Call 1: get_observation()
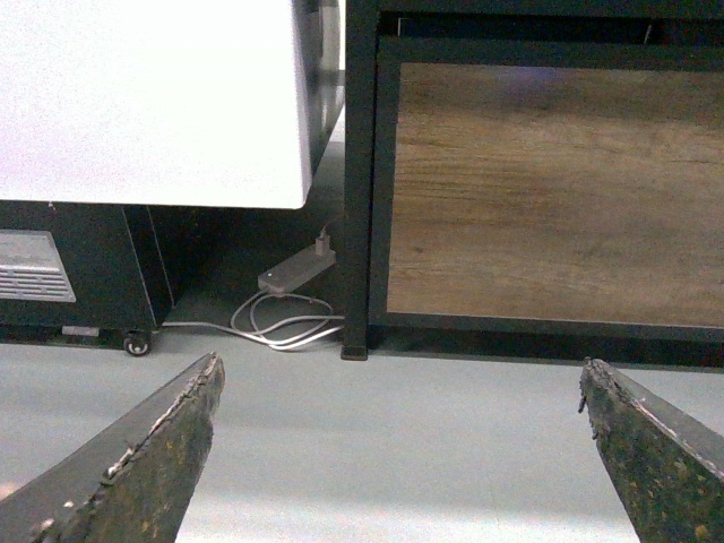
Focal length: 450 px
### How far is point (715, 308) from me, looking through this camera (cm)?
roughly 72.3 cm

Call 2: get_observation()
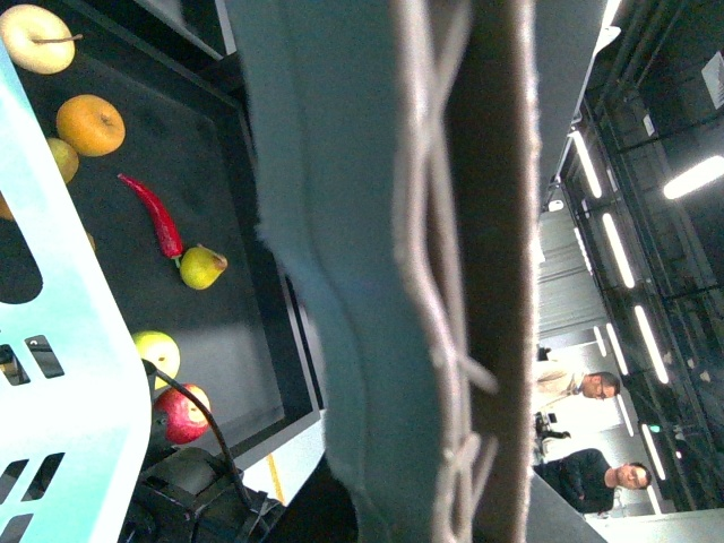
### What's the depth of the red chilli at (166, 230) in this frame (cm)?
roughly 70.8 cm

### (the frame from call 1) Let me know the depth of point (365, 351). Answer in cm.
roughly 83.6 cm

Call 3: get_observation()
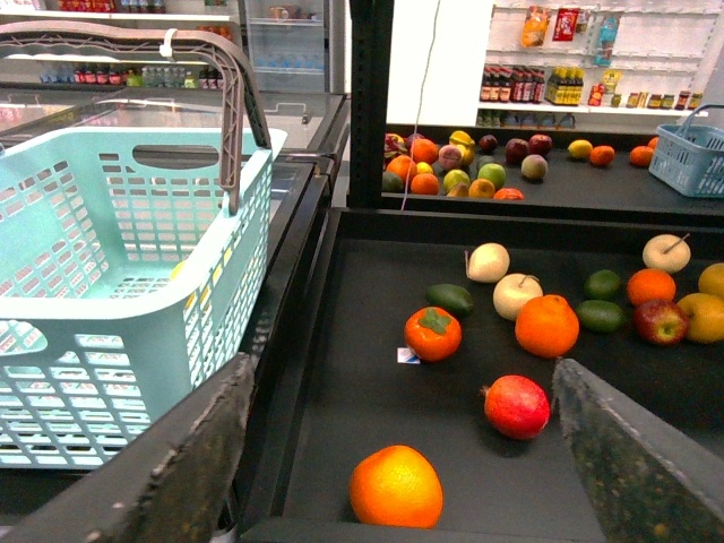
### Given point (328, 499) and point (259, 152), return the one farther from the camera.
point (328, 499)

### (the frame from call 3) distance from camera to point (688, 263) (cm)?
roughly 99.4 cm

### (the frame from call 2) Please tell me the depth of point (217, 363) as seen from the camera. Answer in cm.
roughly 76.1 cm

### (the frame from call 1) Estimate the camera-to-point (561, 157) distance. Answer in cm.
roughly 61.3 cm

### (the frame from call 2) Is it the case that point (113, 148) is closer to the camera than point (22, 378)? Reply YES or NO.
NO

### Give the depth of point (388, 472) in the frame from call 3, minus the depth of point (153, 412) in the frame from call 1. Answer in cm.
38.3 cm

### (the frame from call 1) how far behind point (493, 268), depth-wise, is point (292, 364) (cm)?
roughly 14.2 cm

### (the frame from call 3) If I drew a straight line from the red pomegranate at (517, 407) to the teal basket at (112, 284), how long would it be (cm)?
roughly 52.9 cm

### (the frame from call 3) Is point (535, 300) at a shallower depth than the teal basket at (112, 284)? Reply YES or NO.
NO

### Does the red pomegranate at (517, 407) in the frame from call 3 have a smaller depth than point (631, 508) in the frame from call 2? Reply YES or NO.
NO

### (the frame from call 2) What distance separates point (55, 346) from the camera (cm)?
roughly 21.1 cm

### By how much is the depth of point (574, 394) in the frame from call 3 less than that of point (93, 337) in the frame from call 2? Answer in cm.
11.7 cm

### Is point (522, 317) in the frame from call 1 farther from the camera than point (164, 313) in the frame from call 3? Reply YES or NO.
YES

